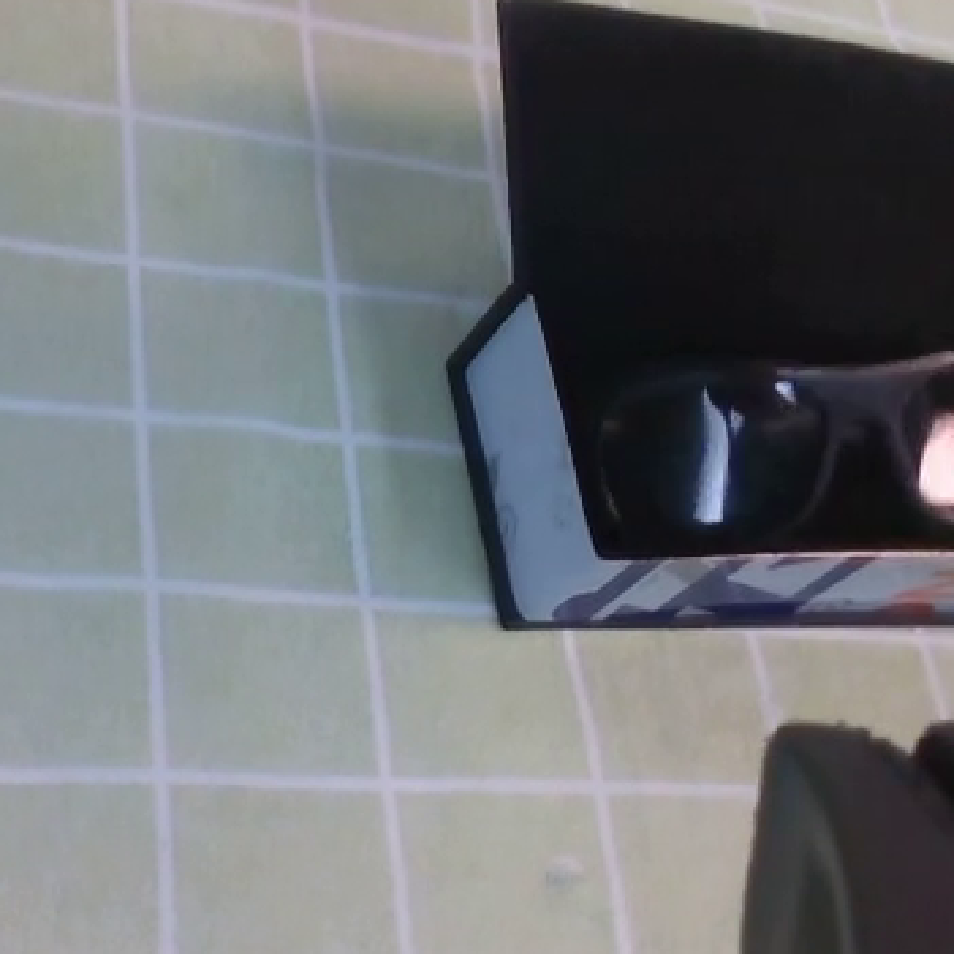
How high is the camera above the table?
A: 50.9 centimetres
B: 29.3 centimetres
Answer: B: 29.3 centimetres
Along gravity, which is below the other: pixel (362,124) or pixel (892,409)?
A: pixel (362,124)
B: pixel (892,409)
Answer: A: pixel (362,124)
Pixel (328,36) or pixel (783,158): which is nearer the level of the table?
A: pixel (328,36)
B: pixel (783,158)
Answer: A: pixel (328,36)
